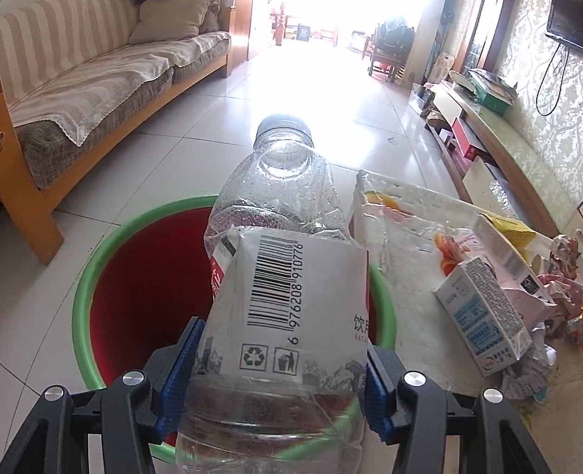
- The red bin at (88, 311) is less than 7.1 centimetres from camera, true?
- no
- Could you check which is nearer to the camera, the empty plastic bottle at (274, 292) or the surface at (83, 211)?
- the empty plastic bottle at (274, 292)
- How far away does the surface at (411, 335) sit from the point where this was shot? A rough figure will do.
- approx. 23 centimetres
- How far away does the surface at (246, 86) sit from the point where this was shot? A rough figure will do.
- approx. 181 centimetres
